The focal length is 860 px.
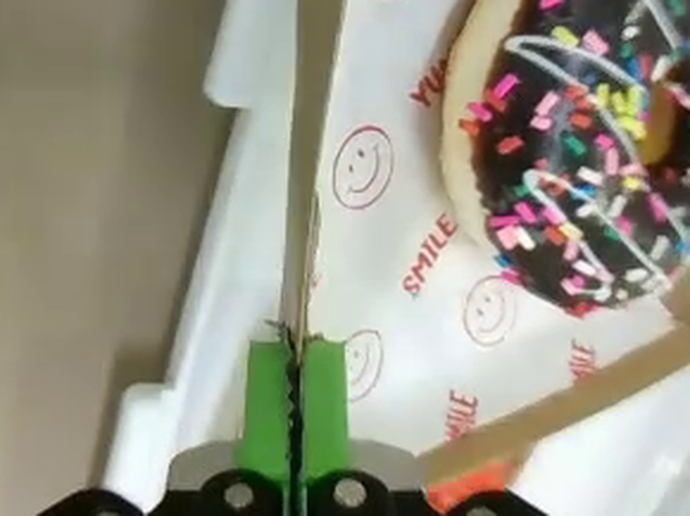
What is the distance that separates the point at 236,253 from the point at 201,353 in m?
0.039

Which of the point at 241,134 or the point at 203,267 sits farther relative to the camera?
the point at 203,267

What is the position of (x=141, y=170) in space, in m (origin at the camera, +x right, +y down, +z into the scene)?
(-0.062, -0.027, 0.259)

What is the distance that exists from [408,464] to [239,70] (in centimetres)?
13.8

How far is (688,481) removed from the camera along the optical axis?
1.460 feet

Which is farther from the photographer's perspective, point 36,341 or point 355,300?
point 36,341

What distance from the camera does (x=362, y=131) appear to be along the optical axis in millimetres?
165

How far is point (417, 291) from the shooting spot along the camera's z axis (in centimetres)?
18.7

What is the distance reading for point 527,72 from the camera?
6.04 inches

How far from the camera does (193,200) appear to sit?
271 mm

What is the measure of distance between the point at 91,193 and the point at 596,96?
0.159 meters

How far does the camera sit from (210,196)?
273 mm

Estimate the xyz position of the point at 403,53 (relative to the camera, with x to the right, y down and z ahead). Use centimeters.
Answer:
(1.1, -3.9, 16.2)

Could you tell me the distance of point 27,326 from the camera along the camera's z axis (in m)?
0.269

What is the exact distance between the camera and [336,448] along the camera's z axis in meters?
0.122

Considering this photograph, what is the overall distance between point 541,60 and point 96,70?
13.9cm
